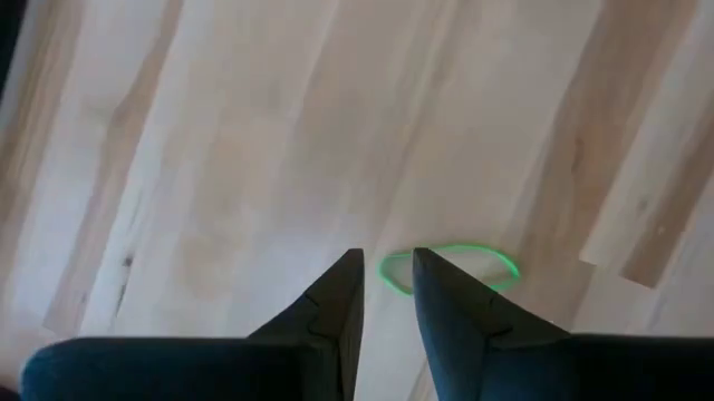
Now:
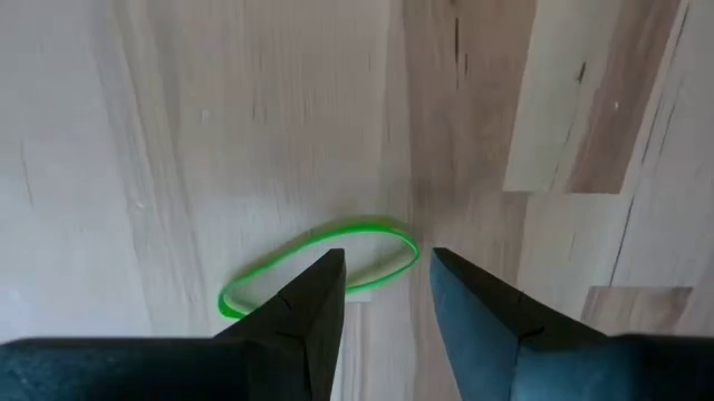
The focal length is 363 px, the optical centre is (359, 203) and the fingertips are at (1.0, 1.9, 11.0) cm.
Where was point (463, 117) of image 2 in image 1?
[567, 206]
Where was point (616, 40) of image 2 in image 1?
[666, 194]
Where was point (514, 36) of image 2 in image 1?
[607, 173]
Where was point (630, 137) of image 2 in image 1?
[668, 252]
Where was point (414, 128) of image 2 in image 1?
[537, 202]
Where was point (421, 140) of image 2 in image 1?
[539, 210]
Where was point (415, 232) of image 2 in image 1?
[519, 262]
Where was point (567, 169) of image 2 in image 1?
[623, 260]
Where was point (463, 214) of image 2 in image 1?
[551, 262]
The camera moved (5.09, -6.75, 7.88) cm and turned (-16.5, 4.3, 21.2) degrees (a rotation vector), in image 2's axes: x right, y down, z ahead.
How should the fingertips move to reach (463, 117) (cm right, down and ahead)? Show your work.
Same point in image 1: (567, 206)
Lens distortion: small
Corrected for the turn = (567, 206) rotated by (16.5, -4.3, -21.2) degrees = (513, 28)
Parallax in y = 28 − 117 = -89 px
Pixels from centre = 28 − 203 = -175 px
Depth = (focal length × move down − pixels from centre × move ahead) / parallax = (363 × (-6.75) − (-175) × 7.88) / (-89) = (-2450.25 − (-1379)) / (-89) = -1071.25 / (-89) = 12.0 cm
Right of the camera = (x − centre x) × depth / focal length = (463 − 359) × 12.0 / 363 = 3.4 cm
Down from the camera = (y − centre y) × depth / focal length = (117 − 203) × 12.0 / 363 = -2.8 cm
From the fingertips = (right, down, depth) − fingertips = (3.4, -2.8, 12.0) − (1.0, 1.9, 11.0) = (2.4, -4.7, 1.0) cm
Between the fingers? no
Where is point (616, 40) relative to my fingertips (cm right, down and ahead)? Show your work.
Same point in image 1: (666, 194)
Lens distortion: small
Corrected for the turn = (666, 194) rotated by (16.5, -4.3, -21.2) degrees = (604, -21)
Parallax in y = -21 − 40 = -61 px
Pixels from centre = -21 − 203 = -224 px
Depth = (focal length × move down − pixels from centre × move ahead) / parallax = (363 × (-6.75) − (-224) × 7.88) / (-61) = (-2450.25 − (-1765.12)) / (-61) = -685.13 / (-61) = 11.2 cm
Right of the camera ≈ 8.1 cm
Down from the camera ≈ -5.1 cm
From the fingertips = (right, down, depth) − fingertips = (8.1, -5.1, 11.2) − (1.0, 1.9, 11.0) = (7.1, -7.0, 0.2) cm
Between the fingers? no
